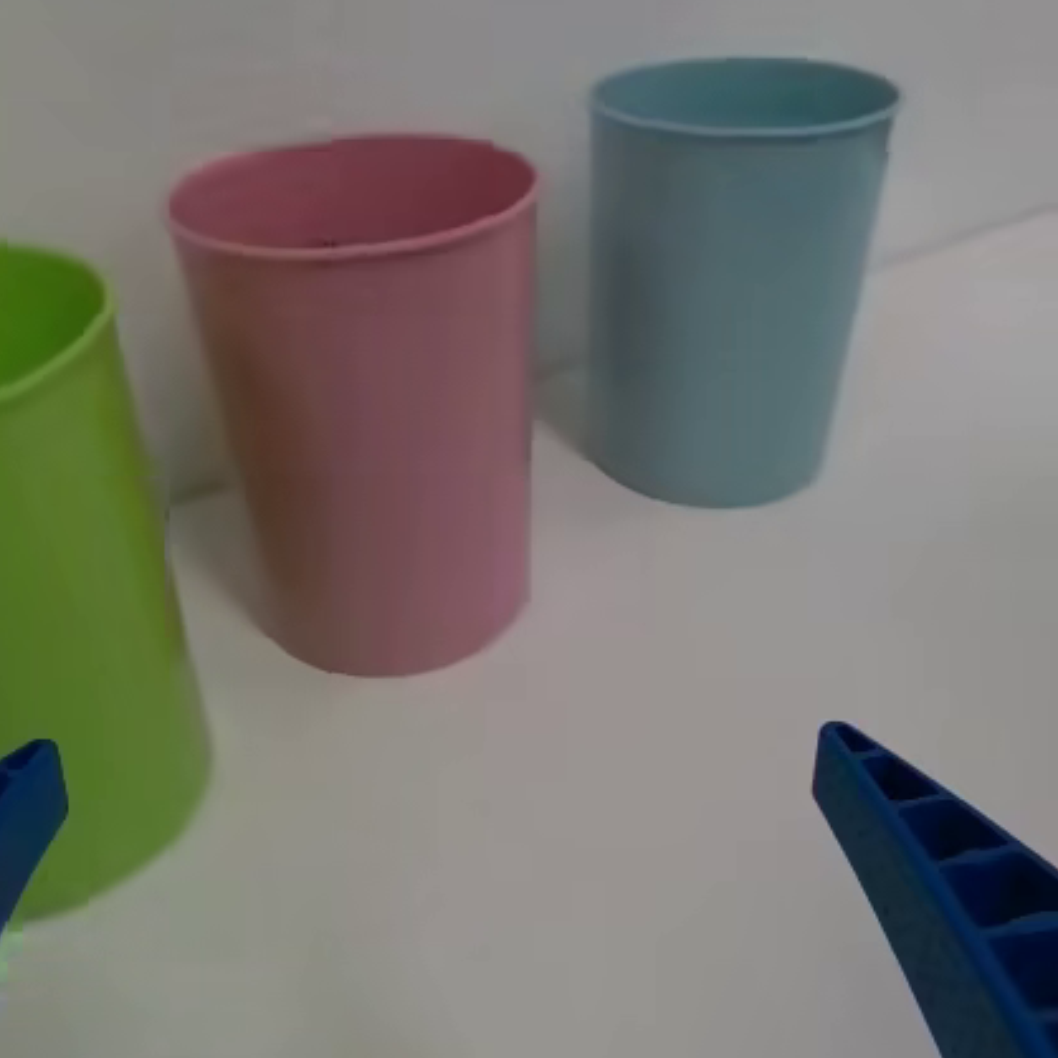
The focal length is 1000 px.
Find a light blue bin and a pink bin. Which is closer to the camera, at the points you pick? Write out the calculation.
Light blue bin: at (730, 241), depth ~ 49.4 cm
Pink bin: at (365, 350), depth ~ 38.5 cm
Comparison: 38.5 < 49.4
Closer: pink bin
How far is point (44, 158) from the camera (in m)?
0.497
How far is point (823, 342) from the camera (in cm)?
53.8
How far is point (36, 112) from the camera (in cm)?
48.5
